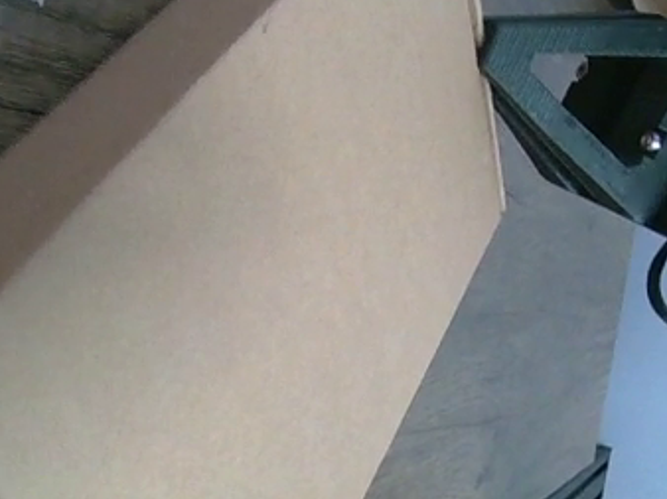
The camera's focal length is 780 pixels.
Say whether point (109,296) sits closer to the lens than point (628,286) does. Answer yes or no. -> yes
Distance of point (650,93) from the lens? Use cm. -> 26.0 centimeters
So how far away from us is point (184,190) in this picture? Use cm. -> 13.2 centimeters
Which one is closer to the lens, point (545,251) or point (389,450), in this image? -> point (389,450)
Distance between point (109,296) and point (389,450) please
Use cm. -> 21.3 centimeters
